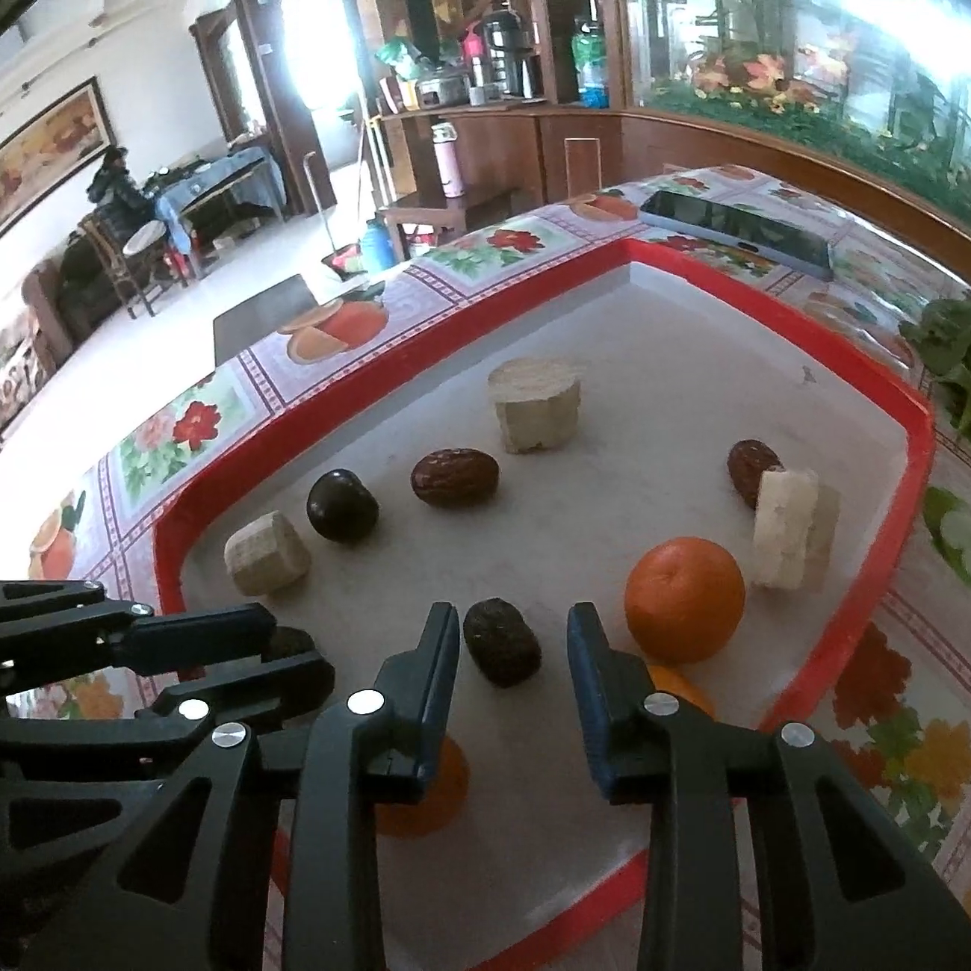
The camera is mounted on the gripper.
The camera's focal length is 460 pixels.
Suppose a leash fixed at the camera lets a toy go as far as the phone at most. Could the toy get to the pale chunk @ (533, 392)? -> yes
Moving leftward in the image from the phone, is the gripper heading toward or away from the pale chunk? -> toward
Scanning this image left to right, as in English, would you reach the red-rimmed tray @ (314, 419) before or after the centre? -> before
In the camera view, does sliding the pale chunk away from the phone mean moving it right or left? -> left
